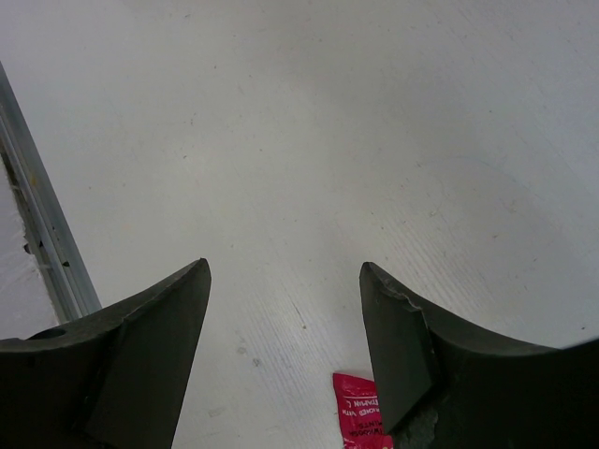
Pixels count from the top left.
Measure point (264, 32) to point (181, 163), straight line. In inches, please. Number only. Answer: 5.6
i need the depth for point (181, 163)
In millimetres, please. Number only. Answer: 333
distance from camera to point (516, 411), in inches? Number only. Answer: 2.0
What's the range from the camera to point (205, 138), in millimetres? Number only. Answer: 331
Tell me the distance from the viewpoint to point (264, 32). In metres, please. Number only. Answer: 0.335
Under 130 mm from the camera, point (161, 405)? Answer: Yes
